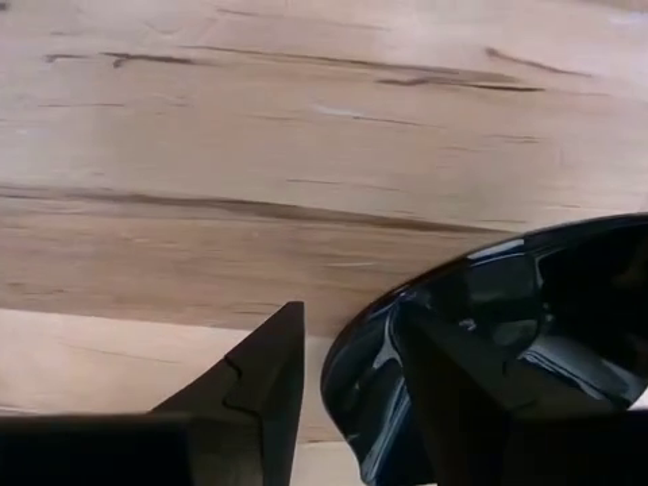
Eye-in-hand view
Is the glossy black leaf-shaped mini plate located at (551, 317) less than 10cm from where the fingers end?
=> Yes
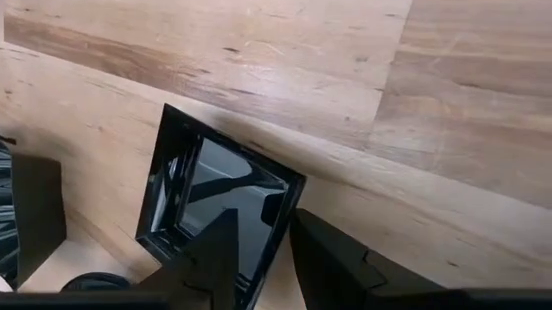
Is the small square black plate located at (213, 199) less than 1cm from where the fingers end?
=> No
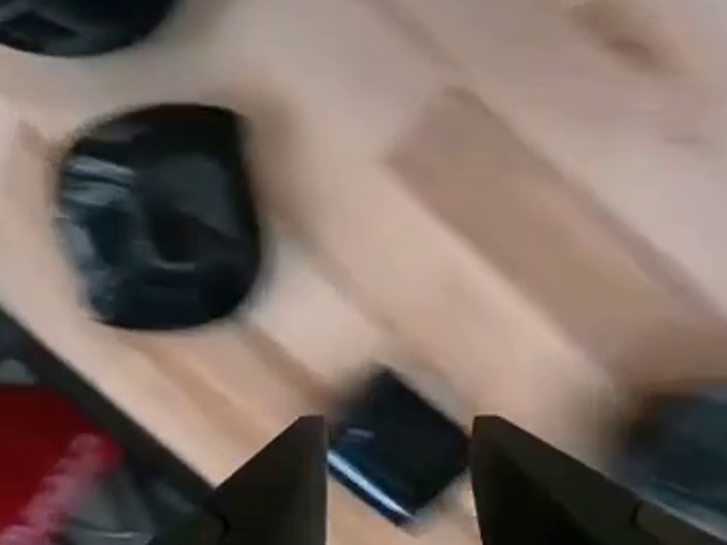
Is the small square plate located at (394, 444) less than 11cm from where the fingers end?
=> No
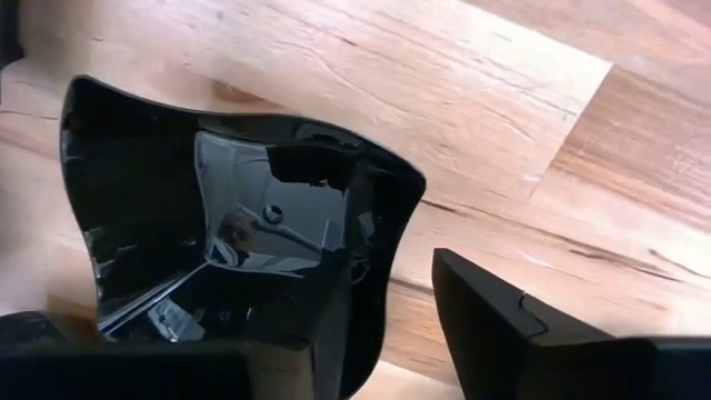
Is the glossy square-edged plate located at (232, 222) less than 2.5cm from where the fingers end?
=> No
